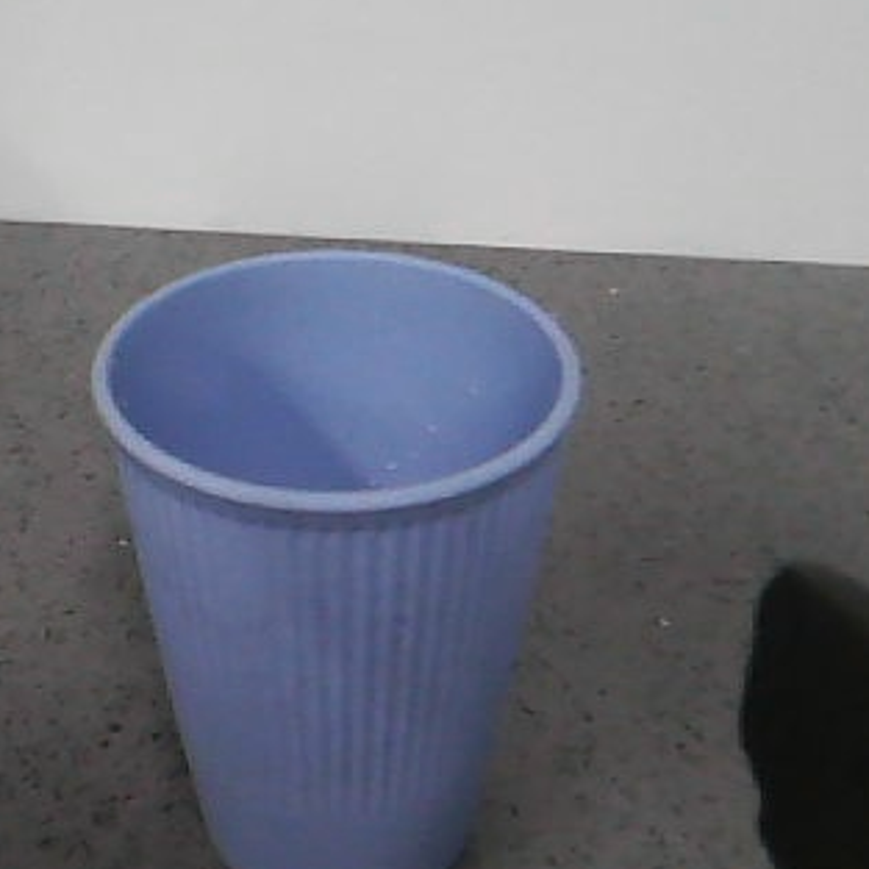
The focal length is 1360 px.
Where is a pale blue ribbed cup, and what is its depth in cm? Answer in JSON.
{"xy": [337, 423], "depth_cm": 27.3}
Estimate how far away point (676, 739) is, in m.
0.293
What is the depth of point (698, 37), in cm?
45.9
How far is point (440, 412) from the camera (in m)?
0.265
